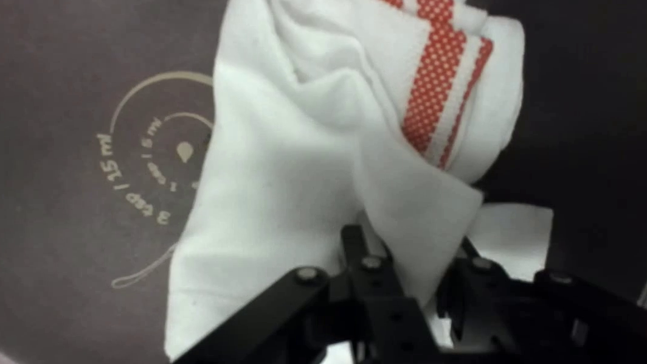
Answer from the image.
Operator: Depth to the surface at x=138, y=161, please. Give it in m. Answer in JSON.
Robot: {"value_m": 0.177}
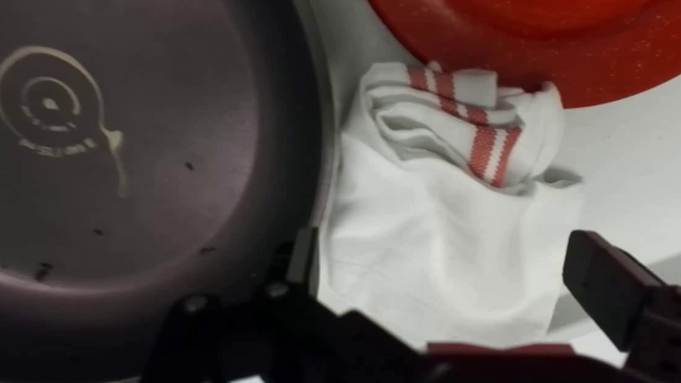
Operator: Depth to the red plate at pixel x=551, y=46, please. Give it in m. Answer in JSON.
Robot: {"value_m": 0.251}
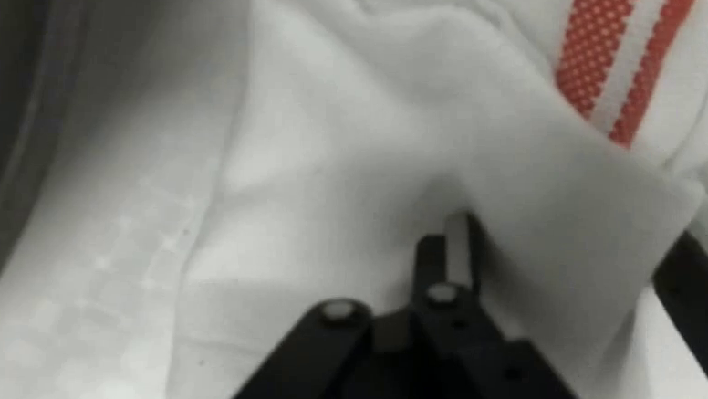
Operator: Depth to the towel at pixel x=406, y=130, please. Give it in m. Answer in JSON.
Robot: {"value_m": 0.147}
